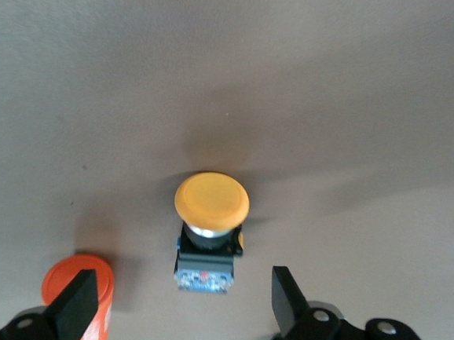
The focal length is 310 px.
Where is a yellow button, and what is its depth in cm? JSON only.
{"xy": [212, 202], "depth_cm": 15.5}
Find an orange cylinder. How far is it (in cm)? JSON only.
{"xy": [64, 271], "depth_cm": 20.6}
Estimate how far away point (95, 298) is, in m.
0.151
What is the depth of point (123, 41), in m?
0.132
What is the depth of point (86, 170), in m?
0.176
